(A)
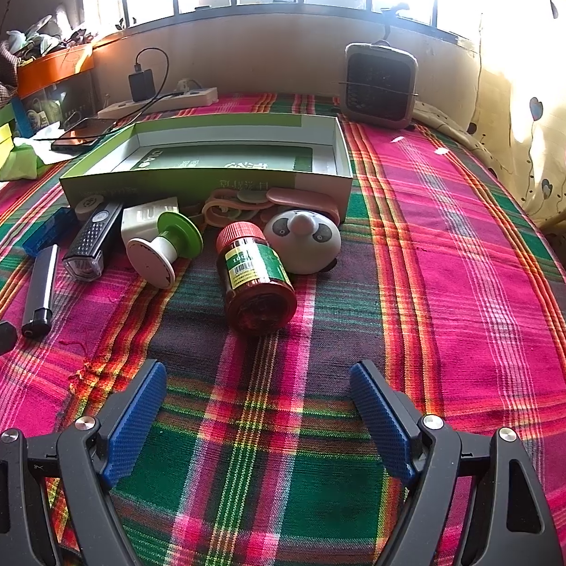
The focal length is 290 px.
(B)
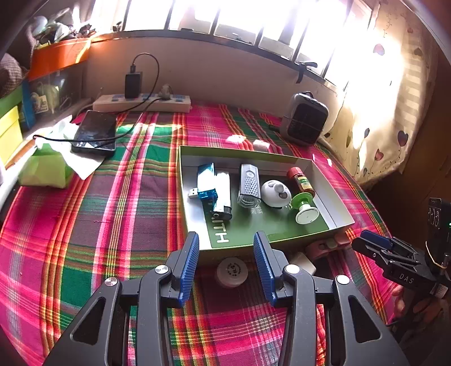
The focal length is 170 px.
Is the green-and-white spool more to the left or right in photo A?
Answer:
Left
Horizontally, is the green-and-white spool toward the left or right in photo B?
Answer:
Right
